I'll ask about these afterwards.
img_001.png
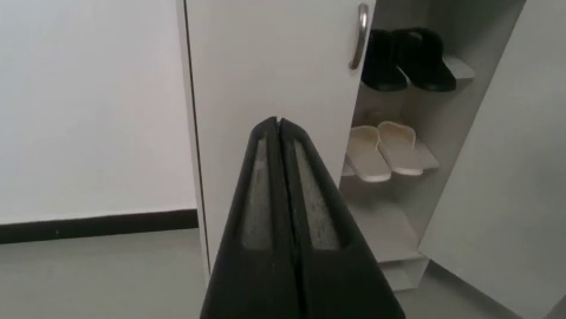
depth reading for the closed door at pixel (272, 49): 48.6 centimeters
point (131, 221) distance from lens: 99.4 centimeters
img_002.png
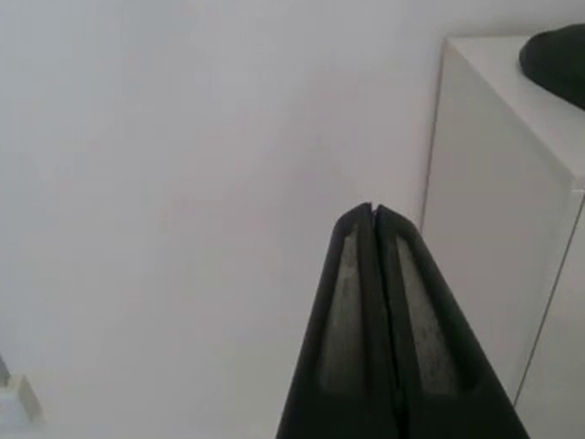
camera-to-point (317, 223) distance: 64.1 centimeters
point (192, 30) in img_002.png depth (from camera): 51.2 centimeters
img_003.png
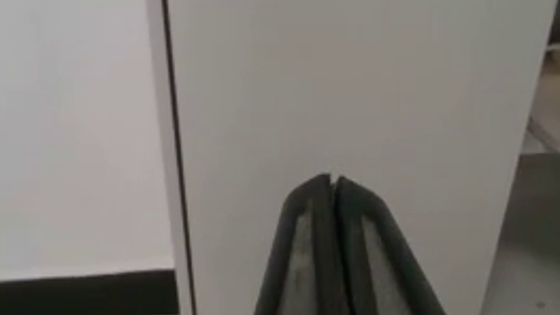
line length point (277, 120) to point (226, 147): 3.6 centimeters
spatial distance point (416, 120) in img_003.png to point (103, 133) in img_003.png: 39.2 centimeters
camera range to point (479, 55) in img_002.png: 47.5 centimeters
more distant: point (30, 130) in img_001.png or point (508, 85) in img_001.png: point (30, 130) in img_001.png
